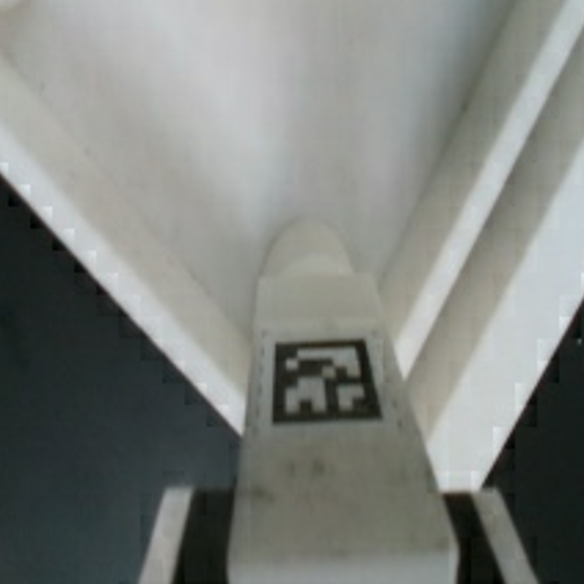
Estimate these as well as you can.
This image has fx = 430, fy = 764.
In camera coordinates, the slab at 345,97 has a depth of 13.8cm.
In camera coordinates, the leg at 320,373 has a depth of 8.3cm.
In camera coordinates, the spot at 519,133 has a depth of 11.8cm.
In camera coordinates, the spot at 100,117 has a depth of 13.6cm.
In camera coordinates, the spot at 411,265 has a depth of 13.6cm.
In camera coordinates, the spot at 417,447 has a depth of 7.0cm.
